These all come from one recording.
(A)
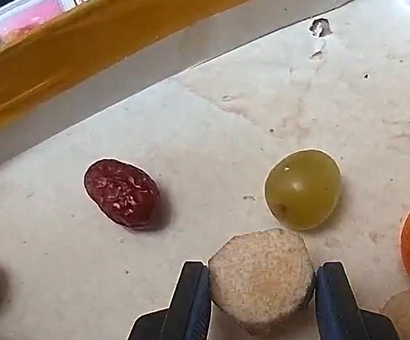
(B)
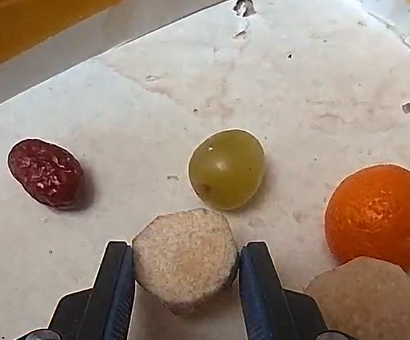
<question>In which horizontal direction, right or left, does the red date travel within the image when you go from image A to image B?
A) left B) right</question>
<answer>A</answer>
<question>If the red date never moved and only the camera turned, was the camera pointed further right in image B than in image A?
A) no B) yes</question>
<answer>B</answer>
